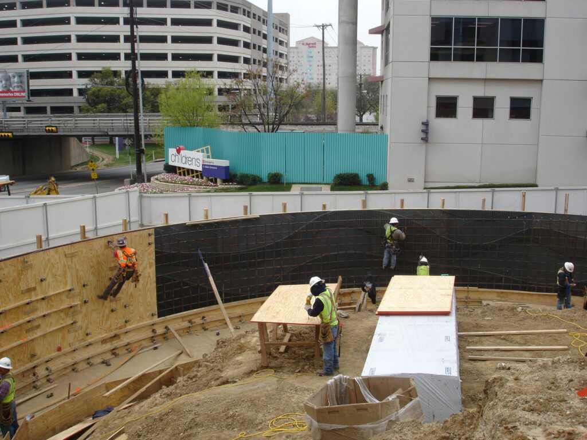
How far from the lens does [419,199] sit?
2094 centimetres

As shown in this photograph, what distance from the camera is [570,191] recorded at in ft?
71.8

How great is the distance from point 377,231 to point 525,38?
62.0 ft

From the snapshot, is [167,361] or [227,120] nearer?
[167,361]

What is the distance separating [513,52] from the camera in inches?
1244

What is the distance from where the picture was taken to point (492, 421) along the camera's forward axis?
6754mm

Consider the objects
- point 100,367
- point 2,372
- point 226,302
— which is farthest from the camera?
point 226,302

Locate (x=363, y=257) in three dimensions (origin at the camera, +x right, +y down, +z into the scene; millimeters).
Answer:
(2230, 1192, 18797)

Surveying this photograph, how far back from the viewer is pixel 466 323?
47.8ft

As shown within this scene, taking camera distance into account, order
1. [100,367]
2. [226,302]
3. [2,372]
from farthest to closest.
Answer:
1. [226,302]
2. [100,367]
3. [2,372]

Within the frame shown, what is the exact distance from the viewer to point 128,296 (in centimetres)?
1496

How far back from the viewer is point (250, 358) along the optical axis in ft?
42.1

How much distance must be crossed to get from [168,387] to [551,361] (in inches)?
302

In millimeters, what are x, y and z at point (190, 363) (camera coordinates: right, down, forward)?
(-2348, 3258, 13430)

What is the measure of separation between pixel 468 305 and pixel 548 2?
20454 mm

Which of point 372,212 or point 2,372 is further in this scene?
point 372,212

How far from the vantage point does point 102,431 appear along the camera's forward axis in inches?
403

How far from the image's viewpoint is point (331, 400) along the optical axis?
8.93 metres

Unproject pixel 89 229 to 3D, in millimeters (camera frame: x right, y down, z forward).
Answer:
(-5751, 267, 16703)

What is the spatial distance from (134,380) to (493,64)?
2644 centimetres

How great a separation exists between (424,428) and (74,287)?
9239mm

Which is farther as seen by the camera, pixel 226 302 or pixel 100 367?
pixel 226 302

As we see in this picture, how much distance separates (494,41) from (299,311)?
2488 centimetres
